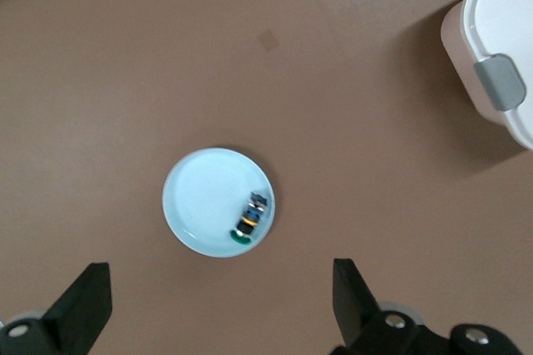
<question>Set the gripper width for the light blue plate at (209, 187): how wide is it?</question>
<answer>18.7 centimetres</answer>
